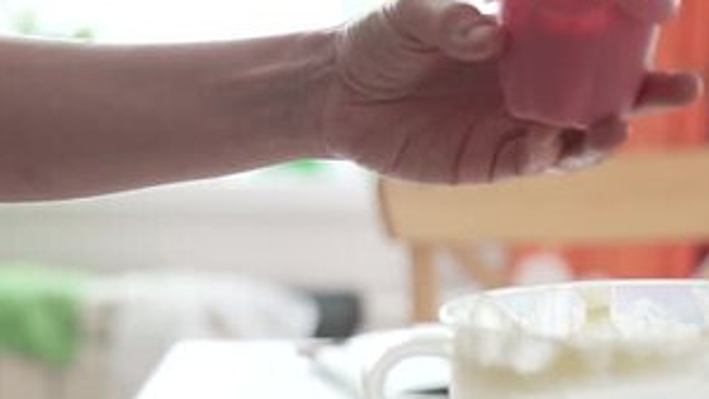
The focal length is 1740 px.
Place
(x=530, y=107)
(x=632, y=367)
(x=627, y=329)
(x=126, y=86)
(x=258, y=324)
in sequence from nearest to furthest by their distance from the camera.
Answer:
(x=632, y=367), (x=627, y=329), (x=530, y=107), (x=126, y=86), (x=258, y=324)

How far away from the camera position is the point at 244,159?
1.05 meters

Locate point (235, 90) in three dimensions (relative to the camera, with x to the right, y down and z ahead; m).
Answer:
(-0.07, -0.06, 1.04)

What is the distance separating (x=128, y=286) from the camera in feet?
7.32

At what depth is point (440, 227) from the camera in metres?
1.72

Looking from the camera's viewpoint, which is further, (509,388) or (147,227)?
(147,227)

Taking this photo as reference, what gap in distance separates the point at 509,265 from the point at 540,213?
44cm

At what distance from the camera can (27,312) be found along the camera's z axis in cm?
222

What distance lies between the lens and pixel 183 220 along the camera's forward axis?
94.2 inches

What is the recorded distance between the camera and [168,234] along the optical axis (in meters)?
2.40

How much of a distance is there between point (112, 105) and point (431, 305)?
30.9 inches

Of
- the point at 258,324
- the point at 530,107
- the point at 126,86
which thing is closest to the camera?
the point at 530,107

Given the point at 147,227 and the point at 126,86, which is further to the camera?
the point at 147,227

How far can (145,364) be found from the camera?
2.19 metres

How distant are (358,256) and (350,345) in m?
1.00

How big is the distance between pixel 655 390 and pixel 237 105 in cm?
54

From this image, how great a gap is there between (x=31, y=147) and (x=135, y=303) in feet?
3.93

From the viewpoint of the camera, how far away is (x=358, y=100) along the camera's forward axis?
1.00m

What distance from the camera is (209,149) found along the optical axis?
1044mm

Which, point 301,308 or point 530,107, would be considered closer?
point 530,107

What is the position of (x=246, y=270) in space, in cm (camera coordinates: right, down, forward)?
(-15, 10, 239)

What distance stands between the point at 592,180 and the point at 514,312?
3.67 feet

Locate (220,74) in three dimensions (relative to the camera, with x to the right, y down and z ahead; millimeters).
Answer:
(-79, -74, 1038)
